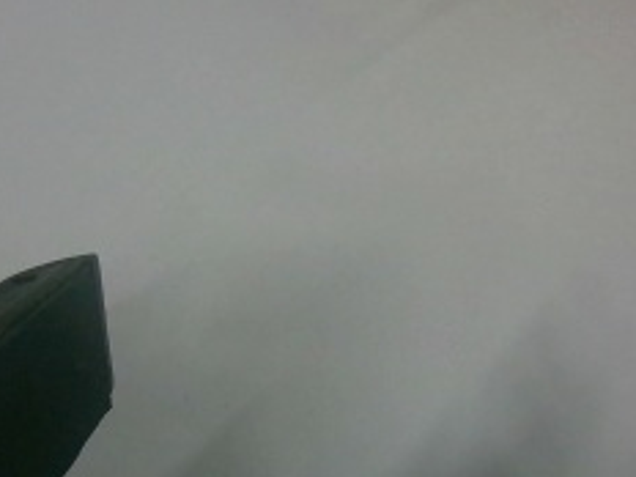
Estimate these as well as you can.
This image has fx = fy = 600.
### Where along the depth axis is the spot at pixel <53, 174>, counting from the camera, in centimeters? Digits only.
15.7

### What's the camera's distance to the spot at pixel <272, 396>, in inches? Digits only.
5.0

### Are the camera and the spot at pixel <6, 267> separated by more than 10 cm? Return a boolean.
True

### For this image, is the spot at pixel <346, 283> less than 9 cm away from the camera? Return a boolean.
False

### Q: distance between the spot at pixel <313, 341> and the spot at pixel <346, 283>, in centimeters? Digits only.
1.8

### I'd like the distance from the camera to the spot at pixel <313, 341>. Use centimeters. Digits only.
13.6

